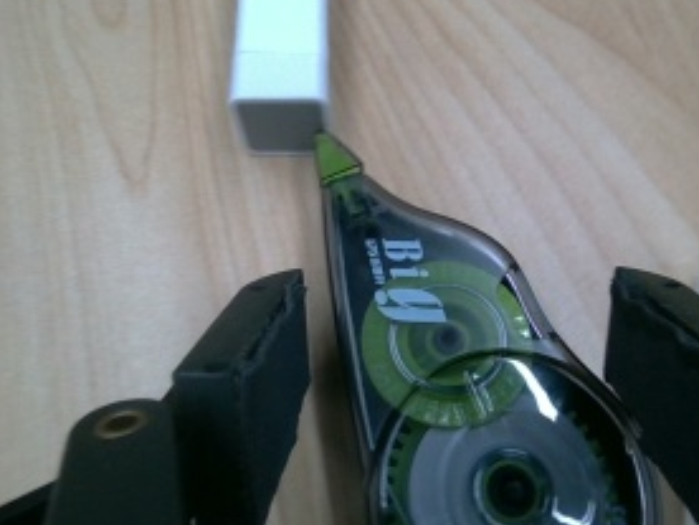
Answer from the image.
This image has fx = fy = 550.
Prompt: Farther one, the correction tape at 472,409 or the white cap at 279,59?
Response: white cap

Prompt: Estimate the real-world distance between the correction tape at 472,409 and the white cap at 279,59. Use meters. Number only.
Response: 0.078

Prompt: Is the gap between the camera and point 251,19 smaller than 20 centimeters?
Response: Yep.

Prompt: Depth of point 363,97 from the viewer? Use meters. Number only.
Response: 0.136

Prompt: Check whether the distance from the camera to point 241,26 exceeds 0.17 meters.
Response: Nope.

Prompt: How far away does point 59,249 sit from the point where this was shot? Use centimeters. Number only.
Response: 11.9

